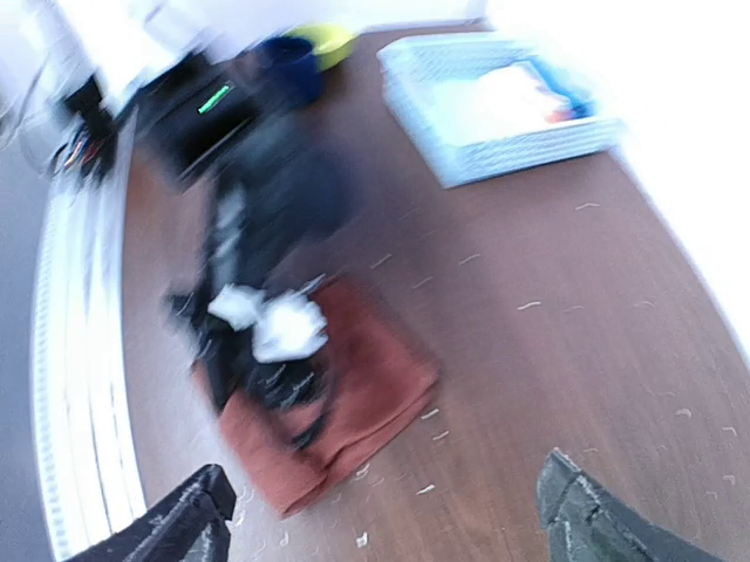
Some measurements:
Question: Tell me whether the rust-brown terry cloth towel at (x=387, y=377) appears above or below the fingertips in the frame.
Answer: In the frame, the rust-brown terry cloth towel at (x=387, y=377) is above the fingertips.

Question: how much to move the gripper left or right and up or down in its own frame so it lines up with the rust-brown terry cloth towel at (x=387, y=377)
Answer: Move the gripper 0.003 m to the right and 0.127 m down.

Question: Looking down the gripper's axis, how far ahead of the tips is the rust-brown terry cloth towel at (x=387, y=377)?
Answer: That'd be 0.213 m.

